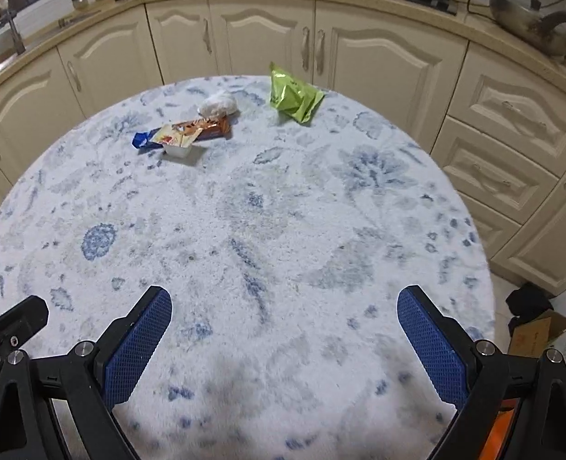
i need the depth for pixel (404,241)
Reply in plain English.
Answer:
The photo places pixel (404,241) at a depth of 20.8cm.
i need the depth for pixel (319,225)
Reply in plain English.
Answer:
The photo places pixel (319,225) at a depth of 21.9cm.
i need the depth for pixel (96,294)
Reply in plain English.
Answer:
The photo places pixel (96,294) at a depth of 18.4cm.
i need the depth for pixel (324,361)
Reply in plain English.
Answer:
The photo places pixel (324,361) at a depth of 16.1cm.
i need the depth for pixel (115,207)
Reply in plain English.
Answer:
The photo places pixel (115,207) at a depth of 23.5cm.
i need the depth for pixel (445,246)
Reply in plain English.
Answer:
The photo places pixel (445,246) at a depth of 20.4cm.
